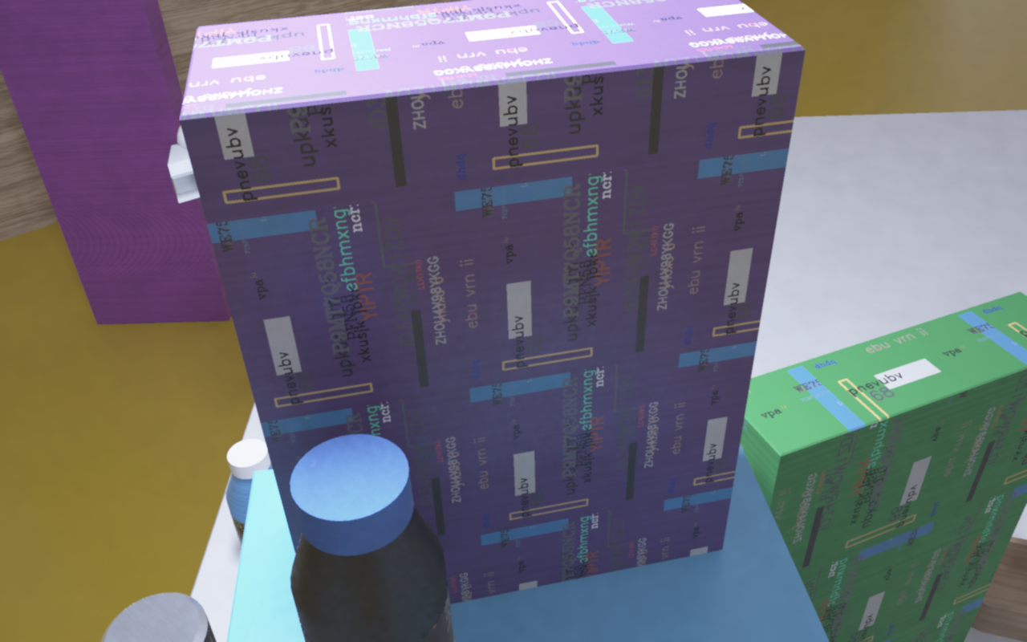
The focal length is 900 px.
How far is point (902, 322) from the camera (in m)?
1.011
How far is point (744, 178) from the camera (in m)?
0.255
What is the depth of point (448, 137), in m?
0.229
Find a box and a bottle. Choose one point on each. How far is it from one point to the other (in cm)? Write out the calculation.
Box: pixel (505, 259), depth ≈ 25.4 cm
Bottle: pixel (365, 548), depth ≈ 22.5 cm
Difference in the image plane ≈ 8.2 cm
Depth difference = 25.4 - 22.5 = 2.9 cm
Distance = √(difference in the image plane² + depth difference²) = √(8.2² + 2.9²) = 8.7 cm
